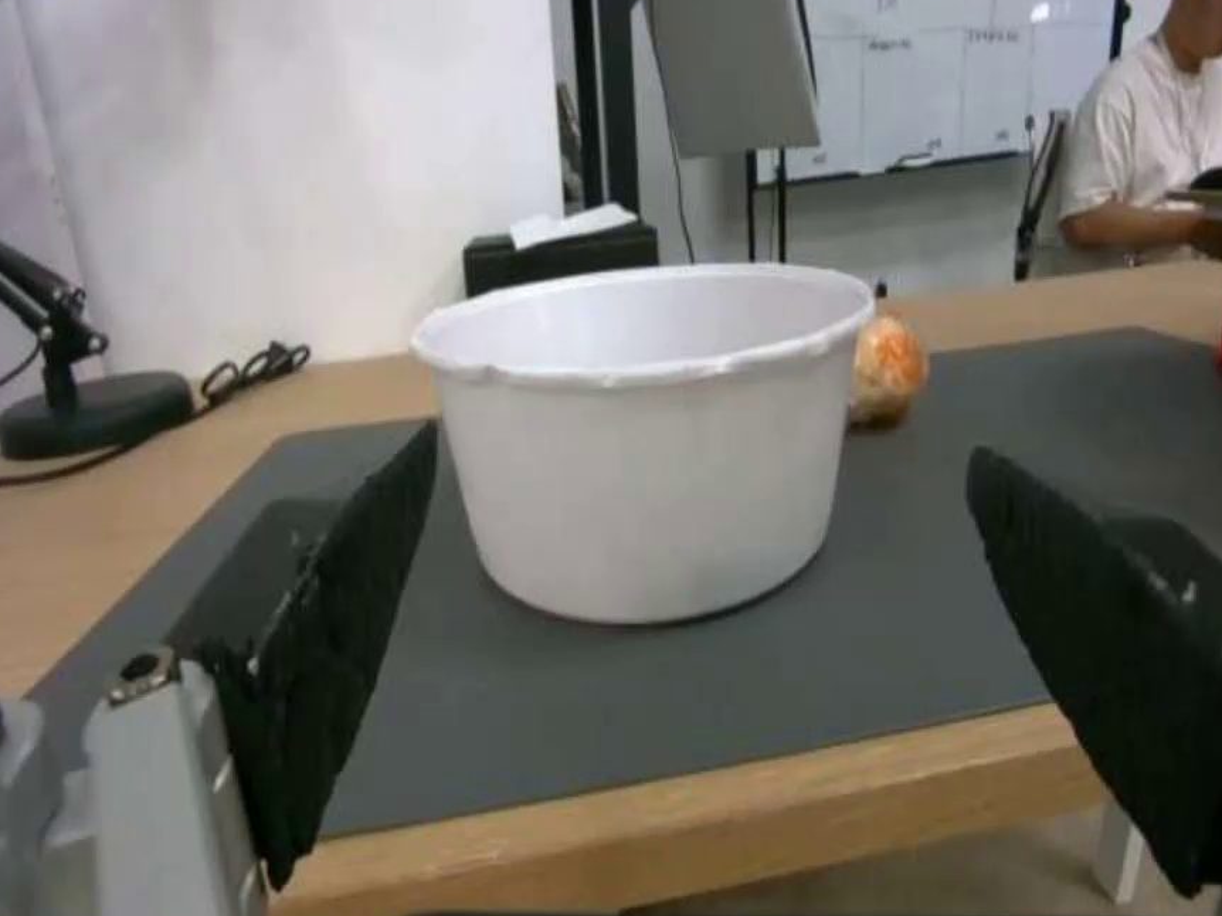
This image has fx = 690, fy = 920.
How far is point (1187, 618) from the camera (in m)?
0.082
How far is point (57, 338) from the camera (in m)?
0.593
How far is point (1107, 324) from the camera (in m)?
0.680
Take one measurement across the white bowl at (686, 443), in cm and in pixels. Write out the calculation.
Physical size ≈ 17.6 cm
Edges: (453, 460), (842, 432)
Size in the image = √((842 - 453)² + (460 - 432)²) = 390 px
